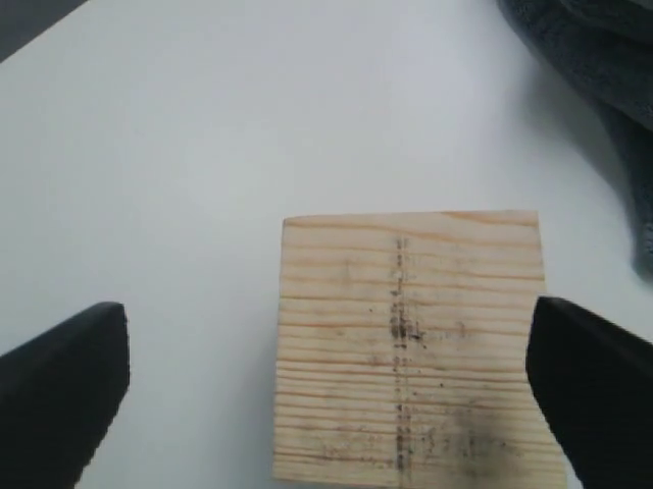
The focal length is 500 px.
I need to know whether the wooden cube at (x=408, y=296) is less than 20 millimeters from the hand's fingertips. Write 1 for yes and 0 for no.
0
